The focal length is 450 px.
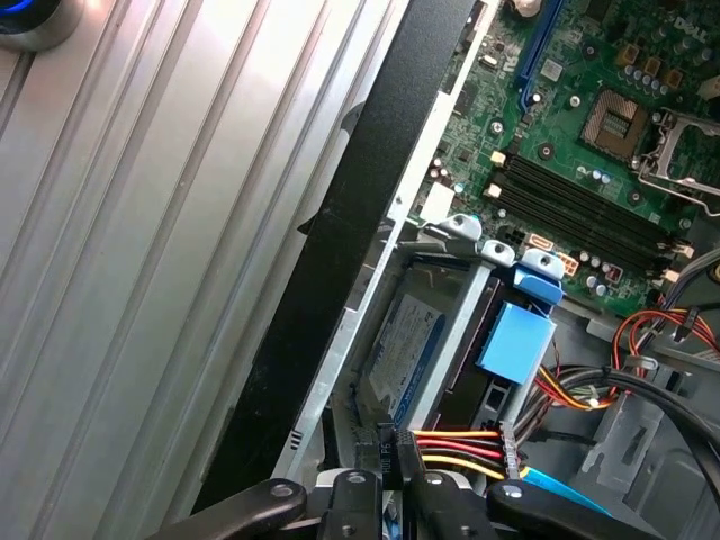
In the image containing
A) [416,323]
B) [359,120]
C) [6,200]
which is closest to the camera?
[359,120]

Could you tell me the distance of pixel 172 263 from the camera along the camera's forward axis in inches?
11.94

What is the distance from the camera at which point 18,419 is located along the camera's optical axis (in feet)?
0.98

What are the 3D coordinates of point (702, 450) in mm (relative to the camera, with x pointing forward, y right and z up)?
(237, 185, -94)

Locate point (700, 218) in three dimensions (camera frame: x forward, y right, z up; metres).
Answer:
(0.327, 0.253, 0.043)

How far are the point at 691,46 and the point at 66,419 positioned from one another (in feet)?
1.65

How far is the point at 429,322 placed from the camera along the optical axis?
21.6 cm

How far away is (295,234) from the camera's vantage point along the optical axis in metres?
0.31

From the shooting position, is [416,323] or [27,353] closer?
[416,323]

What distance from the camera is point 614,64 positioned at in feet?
0.99

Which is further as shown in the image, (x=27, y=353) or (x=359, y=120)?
(x=27, y=353)

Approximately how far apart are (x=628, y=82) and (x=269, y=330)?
12.24 inches

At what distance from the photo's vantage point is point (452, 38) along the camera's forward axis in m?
0.14

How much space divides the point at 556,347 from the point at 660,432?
10.0cm

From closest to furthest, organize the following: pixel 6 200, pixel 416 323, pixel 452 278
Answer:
1. pixel 452 278
2. pixel 416 323
3. pixel 6 200

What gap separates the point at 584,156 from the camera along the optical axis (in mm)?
307

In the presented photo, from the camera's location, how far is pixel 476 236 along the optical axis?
6.15 inches

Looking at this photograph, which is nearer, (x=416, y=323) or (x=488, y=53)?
(x=416, y=323)

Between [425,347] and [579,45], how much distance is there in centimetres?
24.3

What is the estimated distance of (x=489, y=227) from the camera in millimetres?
303

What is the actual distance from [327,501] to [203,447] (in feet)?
0.81

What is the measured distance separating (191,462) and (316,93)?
0.27 metres

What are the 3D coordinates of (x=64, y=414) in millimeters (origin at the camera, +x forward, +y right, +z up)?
(303, -203, -95)
